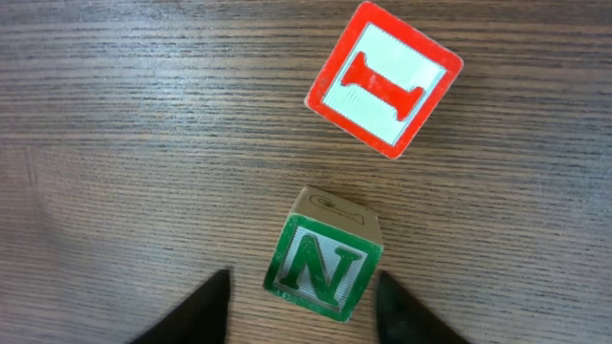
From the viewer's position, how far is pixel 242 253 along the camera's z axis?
0.131 meters

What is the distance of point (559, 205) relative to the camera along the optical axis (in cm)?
10.6

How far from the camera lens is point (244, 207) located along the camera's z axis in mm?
126

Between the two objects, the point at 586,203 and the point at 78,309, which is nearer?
the point at 586,203

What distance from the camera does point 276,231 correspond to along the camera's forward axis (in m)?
0.126

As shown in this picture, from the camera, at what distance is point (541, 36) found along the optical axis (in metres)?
0.096

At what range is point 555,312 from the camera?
11.5cm

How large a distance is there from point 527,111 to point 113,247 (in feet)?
0.574

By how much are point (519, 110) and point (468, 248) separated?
0.171 ft

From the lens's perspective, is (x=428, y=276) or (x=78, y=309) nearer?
(x=428, y=276)

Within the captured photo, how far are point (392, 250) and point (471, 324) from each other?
0.044 m

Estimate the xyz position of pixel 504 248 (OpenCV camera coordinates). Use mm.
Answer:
(74, 29, 113)

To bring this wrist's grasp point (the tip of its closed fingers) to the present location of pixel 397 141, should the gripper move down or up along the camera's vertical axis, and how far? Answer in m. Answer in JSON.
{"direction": "up", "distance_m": 0.042}

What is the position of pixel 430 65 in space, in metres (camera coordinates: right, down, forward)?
(0.031, -0.026, 0.076)

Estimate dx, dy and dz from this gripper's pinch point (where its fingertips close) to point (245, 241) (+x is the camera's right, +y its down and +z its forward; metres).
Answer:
(-0.024, -0.006, 0.035)

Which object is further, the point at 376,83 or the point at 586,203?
the point at 586,203

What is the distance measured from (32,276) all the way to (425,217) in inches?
7.43

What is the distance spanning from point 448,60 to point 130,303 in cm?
16.5

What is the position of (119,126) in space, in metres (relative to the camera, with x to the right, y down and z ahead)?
(-0.076, -0.018, 0.127)

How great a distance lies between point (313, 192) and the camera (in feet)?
0.371

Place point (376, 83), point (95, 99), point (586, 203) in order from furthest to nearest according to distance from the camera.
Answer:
point (95, 99)
point (586, 203)
point (376, 83)

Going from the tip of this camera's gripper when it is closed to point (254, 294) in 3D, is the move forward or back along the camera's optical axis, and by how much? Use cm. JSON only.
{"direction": "forward", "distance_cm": 4.0}

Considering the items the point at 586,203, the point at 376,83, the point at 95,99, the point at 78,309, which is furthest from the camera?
the point at 78,309

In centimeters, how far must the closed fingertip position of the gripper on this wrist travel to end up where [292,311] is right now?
4.7

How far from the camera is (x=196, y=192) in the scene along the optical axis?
0.420ft

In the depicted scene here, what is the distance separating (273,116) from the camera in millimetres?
116

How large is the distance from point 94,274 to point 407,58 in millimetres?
164
